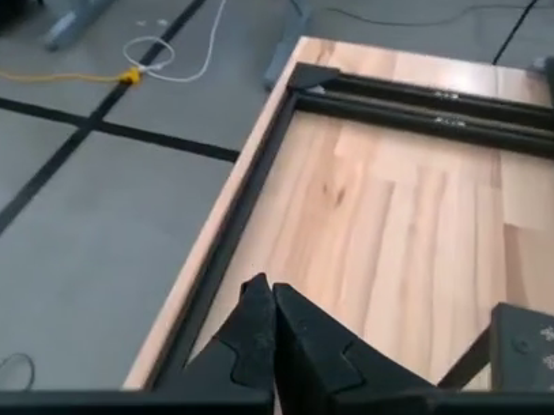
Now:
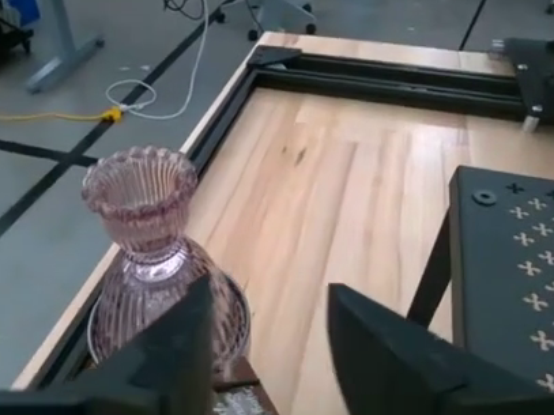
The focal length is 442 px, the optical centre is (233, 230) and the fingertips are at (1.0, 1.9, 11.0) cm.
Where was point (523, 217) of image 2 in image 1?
[553, 367]
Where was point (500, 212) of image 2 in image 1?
[535, 362]
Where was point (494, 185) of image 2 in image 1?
[531, 329]
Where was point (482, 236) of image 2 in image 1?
[518, 386]
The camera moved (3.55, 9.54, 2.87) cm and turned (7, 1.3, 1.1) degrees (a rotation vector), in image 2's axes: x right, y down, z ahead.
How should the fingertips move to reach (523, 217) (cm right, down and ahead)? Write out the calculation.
Same point in image 1: (553, 367)
Lens distortion: small
Corrected for the turn = (553, 367) rotated by (-7, -1.3, -1.1) degrees = (555, 420)
Parallax in y = 420 - 217 = 203 px
Pixels from centre = 420 - 230 = 190 px
Depth = (focal length * move down - pixels from centre * move ahead) / parallax = (442 * 9.54 - 190 * 2.87) / 203 = (4216.68 - 545.3) / 203 = 3671.38 / 203 = 18.1 cm
Right of the camera = (x - centre x) * depth / focal length = (523 - 233) * 18.1 / 442 = 11.9 cm
Down from the camera = (y - centre y) * depth / focal length = (217 - 230) * 18.1 / 442 = -0.5 cm
From the fingertips = (right, down, depth) - fingertips = (11.9, -0.5, 18.1) - (1.0, 1.9, 11.0) = (10.9, -2.4, 7.1) cm
Between the fingers? no
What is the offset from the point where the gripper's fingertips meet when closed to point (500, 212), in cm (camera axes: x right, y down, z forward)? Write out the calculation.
Same point in image 1: (535, 362)
Lens distortion: small
Corrected for the turn = (535, 362) rotated by (-7, -1.3, -1.1) degrees = (537, 415)
Parallax in y = 415 - 212 = 203 px
Pixels from centre = 415 - 230 = 185 px
Depth = (focal length * move down - pixels from centre * move ahead) / parallax = (442 * 9.54 - 185 * 2.87) / 203 = (4216.68 - 530.95) / 203 = 3685.73 / 203 = 18.2 cm
Right of the camera = (x - centre x) * depth / focal length = (500 - 233) * 18.2 / 442 = 11.0 cm
Down from the camera = (y - centre y) * depth / focal length = (212 - 230) * 18.2 / 442 = -0.7 cm
From the fingertips = (right, down, depth) - fingertips = (11.0, -0.7, 18.2) - (1.0, 1.9, 11.0) = (10.0, -2.6, 7.2) cm
Between the fingers? no
